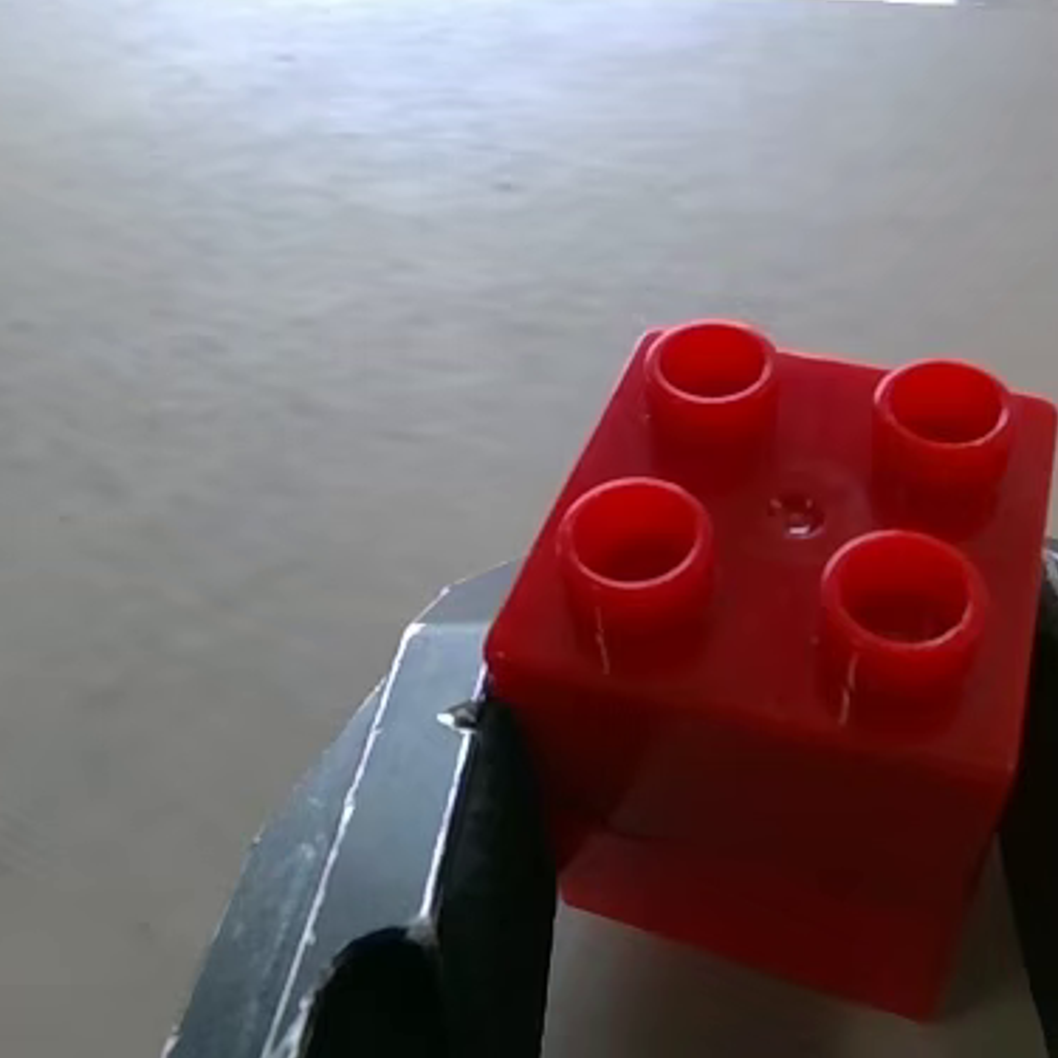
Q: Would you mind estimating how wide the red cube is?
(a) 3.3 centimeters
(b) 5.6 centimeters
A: a
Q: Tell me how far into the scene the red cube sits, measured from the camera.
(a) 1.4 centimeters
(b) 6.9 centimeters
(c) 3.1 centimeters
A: b
